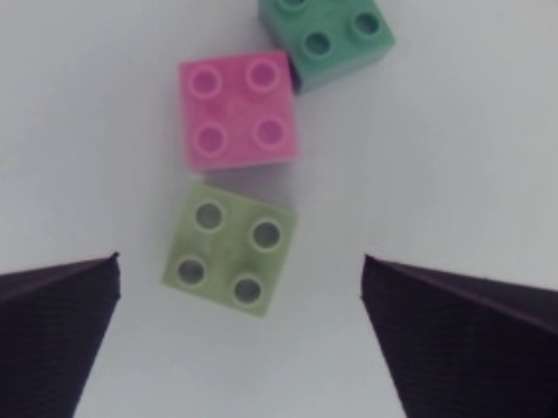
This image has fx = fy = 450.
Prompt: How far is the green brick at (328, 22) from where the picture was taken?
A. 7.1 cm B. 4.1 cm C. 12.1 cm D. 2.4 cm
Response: C.

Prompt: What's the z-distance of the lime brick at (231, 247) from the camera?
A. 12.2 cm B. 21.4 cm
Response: A.

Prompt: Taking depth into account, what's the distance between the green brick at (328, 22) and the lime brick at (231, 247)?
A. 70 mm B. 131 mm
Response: A.

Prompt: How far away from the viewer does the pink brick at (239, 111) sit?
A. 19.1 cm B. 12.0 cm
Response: B.

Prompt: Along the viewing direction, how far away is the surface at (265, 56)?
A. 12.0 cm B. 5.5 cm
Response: A.

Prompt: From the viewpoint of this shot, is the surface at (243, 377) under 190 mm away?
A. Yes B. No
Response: A.

